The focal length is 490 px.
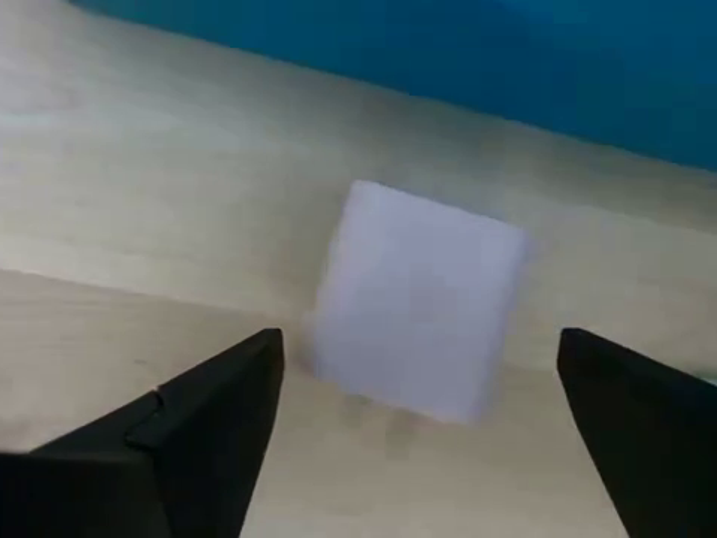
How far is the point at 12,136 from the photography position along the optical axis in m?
0.121

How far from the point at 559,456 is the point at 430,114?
0.328 ft

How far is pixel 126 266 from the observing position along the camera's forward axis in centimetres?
12.4

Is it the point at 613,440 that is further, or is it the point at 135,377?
the point at 135,377

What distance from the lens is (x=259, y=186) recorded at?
12.4cm

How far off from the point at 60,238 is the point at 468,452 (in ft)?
0.391

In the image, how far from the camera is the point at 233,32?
118 mm

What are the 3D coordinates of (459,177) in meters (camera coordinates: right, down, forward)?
(0.027, -0.024, 0.125)

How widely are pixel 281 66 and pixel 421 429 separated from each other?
0.101 meters

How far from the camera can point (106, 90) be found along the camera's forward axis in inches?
4.78

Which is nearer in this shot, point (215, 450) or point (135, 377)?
point (215, 450)

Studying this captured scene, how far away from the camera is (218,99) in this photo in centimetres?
12.2

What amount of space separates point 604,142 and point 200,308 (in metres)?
0.114

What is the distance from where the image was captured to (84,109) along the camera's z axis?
0.121 meters

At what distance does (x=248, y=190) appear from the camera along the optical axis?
124 mm

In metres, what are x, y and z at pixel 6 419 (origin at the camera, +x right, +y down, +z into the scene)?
(-0.088, 0.038, 0.126)
